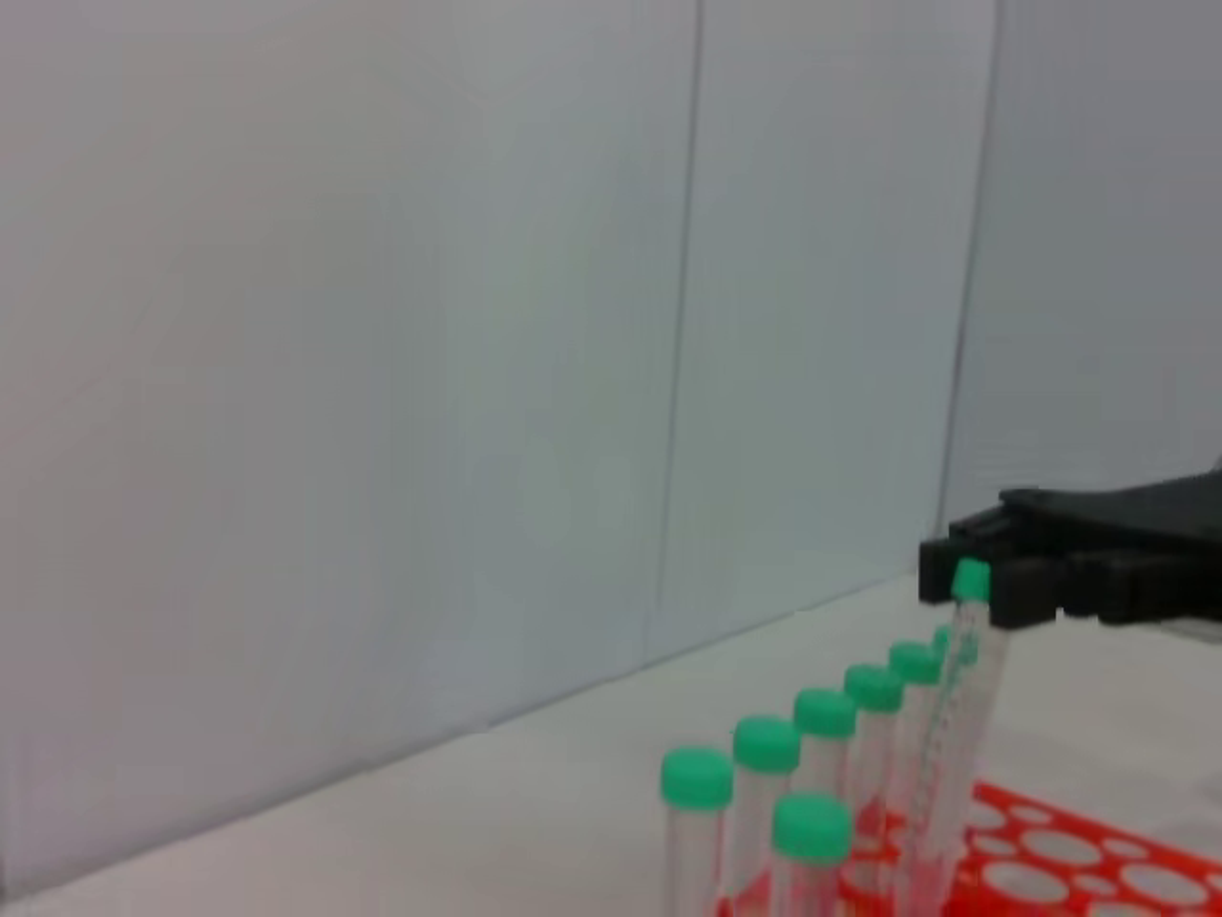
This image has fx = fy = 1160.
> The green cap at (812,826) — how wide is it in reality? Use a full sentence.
The green cap at (812,826) is approximately 20 millimeters in width.
